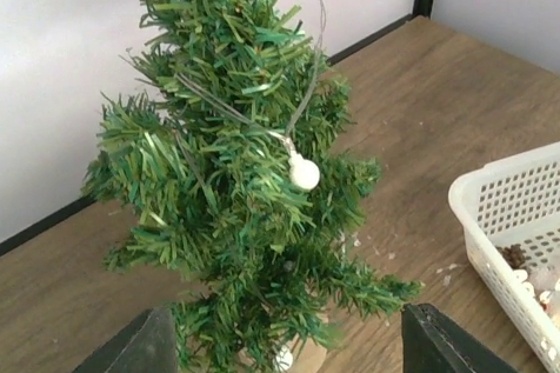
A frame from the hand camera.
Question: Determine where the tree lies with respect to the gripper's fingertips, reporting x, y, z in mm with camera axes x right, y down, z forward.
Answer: [-49, -38, 152]

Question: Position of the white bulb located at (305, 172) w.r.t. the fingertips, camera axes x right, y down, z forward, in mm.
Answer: [9, -31, 130]

